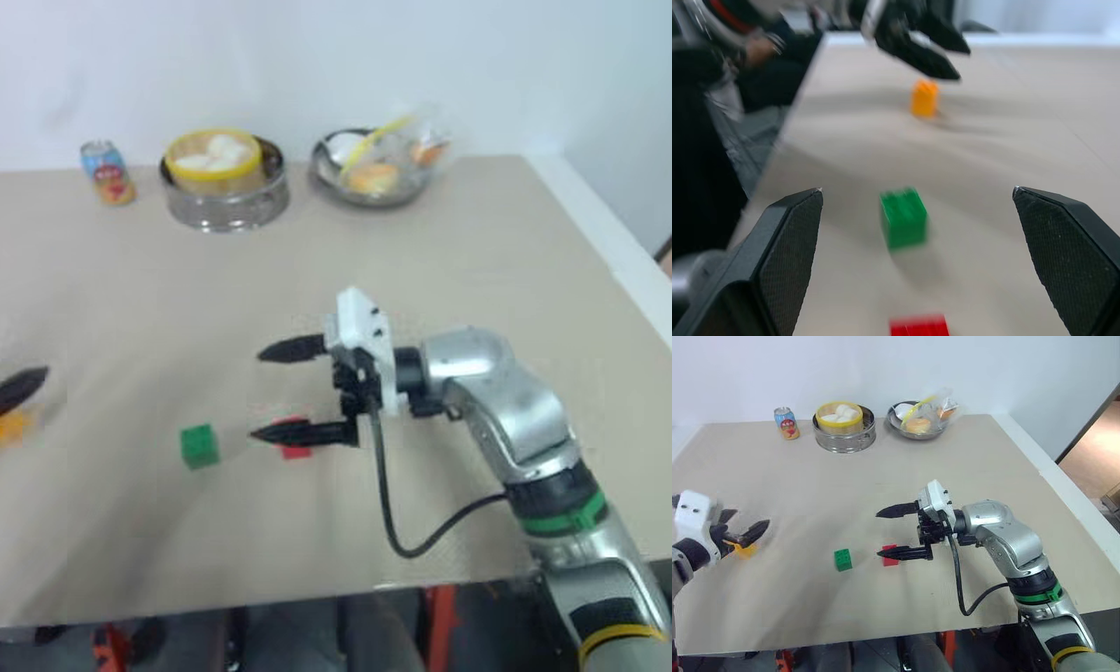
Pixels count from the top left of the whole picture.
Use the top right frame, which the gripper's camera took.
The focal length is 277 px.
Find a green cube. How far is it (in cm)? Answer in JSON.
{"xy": [903, 218], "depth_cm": 20.8}
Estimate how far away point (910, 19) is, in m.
0.285
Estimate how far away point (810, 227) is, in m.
0.088
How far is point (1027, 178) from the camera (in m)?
0.288
